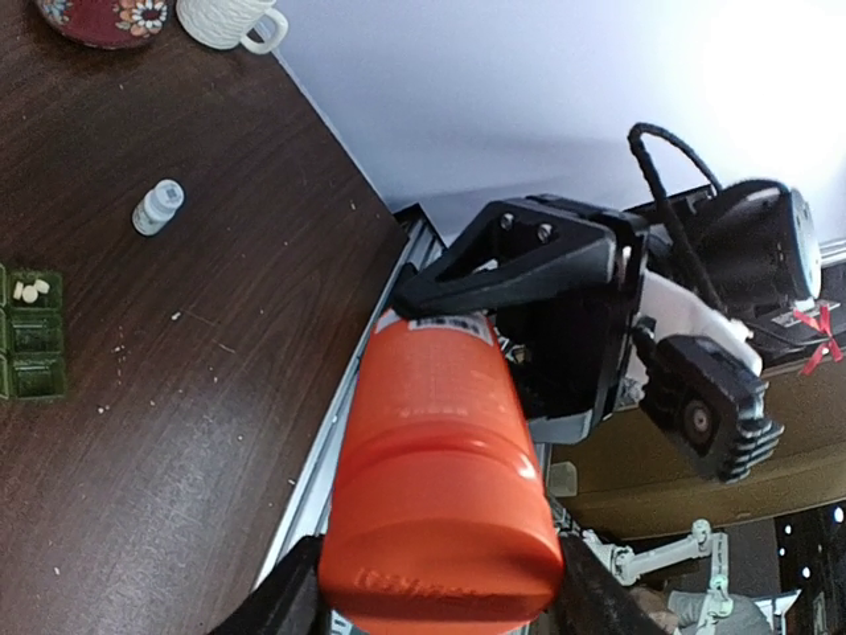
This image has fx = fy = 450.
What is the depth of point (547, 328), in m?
0.20
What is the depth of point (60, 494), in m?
0.21
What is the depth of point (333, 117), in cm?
61.5
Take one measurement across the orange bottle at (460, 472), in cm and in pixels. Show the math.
Real span ≈ 4.3 cm
Opposite edges: (337, 472), (538, 472)
Apparent span = 538 - 337 = 201 px
